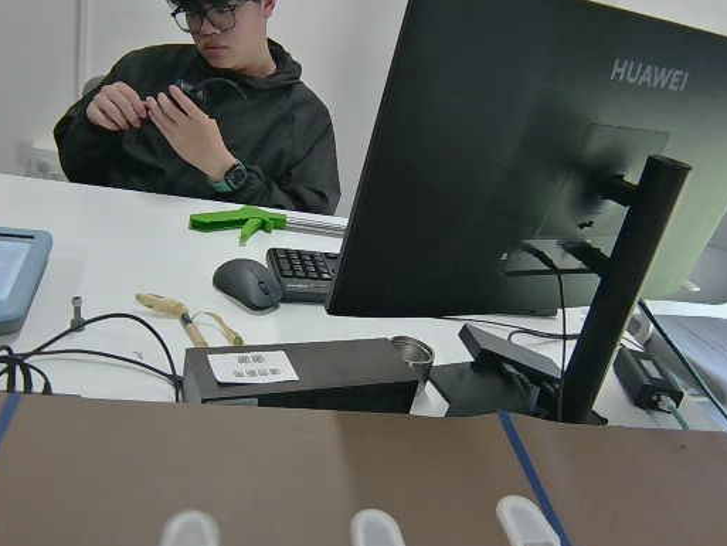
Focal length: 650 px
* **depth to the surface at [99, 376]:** 677 mm
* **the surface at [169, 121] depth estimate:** 1100 mm
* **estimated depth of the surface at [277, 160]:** 1299 mm
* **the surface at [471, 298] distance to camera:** 678 mm
